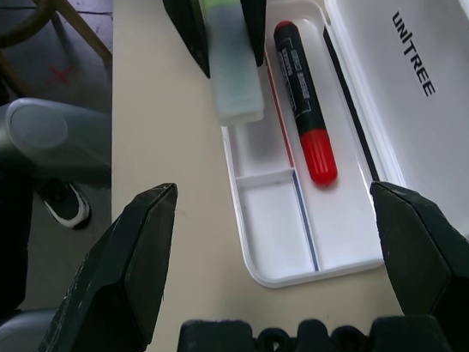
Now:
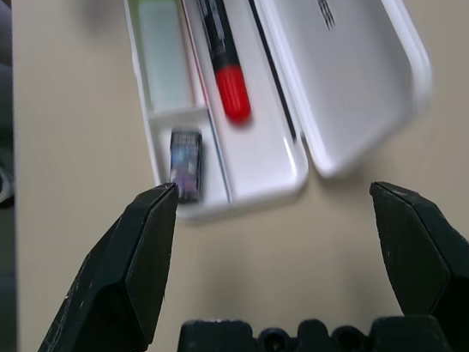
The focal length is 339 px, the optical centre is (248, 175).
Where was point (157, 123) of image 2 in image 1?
[243, 183]
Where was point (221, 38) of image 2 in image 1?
[306, 99]
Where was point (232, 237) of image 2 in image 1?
[317, 304]
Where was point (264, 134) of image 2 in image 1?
[350, 196]
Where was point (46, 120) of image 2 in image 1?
[141, 177]
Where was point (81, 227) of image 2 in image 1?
[170, 284]
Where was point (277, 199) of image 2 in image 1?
[364, 267]
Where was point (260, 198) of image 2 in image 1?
[347, 266]
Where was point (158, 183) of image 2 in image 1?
[243, 244]
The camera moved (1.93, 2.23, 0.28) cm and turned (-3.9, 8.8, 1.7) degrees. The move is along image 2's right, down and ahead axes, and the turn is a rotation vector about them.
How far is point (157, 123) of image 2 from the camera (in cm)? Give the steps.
Match in image 1: (243, 183)
Lens distortion: small
Without the rotation = (243, 183) rotated by (3.9, -8.8, -1.7) degrees = (190, 161)
Parallax in y = 161 - 123 = 38 px
Pixels from centre = 161 - 175 = -14 px
Depth = (focal length * move down - pixels from centre * move ahead) / parallax = (339 * 2.23 - (-14) * 0.28) / 38 = (755.97 - (-3.92)) / 38 = 759.89 / 38 = 20.0 cm
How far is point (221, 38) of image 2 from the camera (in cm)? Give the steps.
Match in image 1: (306, 99)
Lens distortion: small
Without the rotation = (306, 99) rotated by (3.9, -8.8, -1.7) degrees = (251, 75)
Parallax in y = 75 - 38 = 37 px
Pixels from centre = 75 - 175 = -100 px
Depth = (focal length * move down - pixels from centre * move ahead) / parallax = (339 * 2.23 - (-100) * 0.28) / 37 = (755.97 - (-28)) / 37 = 783.97 / 37 = 21.2 cm
